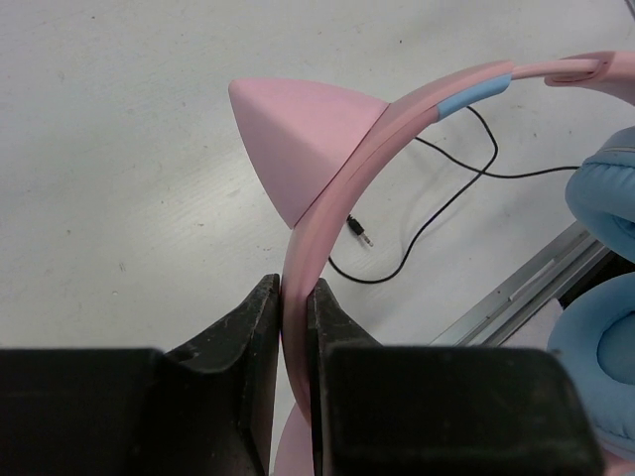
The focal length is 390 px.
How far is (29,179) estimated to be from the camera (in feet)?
0.91

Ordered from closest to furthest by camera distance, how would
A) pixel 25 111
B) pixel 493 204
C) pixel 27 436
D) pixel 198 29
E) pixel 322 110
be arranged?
pixel 27 436 < pixel 322 110 < pixel 25 111 < pixel 198 29 < pixel 493 204

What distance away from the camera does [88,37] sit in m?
0.30

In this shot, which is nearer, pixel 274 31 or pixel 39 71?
pixel 39 71

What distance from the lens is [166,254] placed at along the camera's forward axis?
302mm

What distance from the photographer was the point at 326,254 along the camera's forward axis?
0.12 metres

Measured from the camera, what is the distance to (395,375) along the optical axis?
0.03 m

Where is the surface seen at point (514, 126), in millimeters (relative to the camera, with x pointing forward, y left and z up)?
(410, -217, 122)

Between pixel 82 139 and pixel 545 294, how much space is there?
45.2cm

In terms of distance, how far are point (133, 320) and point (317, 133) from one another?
9.40 inches

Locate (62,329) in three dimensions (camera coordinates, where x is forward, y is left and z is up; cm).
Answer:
(27.7, 17.8, -6.3)

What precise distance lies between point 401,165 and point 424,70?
0.10 meters

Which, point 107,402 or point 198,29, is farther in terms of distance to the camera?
point 198,29

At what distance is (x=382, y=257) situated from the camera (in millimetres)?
354

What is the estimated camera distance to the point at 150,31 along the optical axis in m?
0.31

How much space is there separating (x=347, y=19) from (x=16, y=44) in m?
0.27

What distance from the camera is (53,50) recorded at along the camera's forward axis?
28.9 cm
